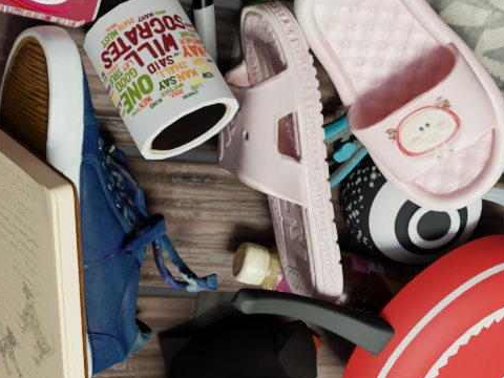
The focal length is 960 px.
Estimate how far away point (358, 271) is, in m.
0.777
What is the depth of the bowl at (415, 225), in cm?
78.6
